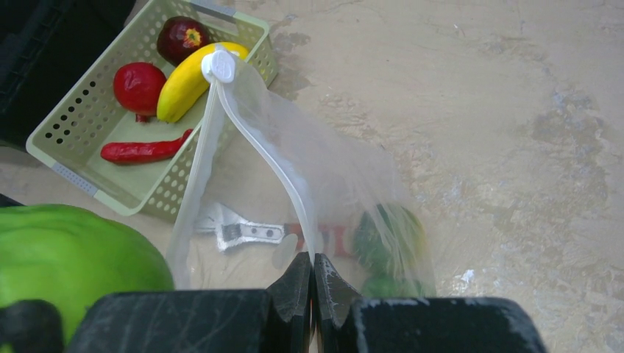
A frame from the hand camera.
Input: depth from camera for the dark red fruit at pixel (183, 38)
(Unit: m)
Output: Approximately 0.443 m.
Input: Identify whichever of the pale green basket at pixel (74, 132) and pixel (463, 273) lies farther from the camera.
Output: the pale green basket at pixel (74, 132)
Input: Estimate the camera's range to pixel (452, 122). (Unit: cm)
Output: I'd estimate 41.6 cm.
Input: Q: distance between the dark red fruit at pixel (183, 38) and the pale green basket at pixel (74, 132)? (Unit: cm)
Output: Roughly 19.8 cm in a straight line.
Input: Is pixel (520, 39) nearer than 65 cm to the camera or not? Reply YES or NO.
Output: YES
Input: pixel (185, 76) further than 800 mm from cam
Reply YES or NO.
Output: NO
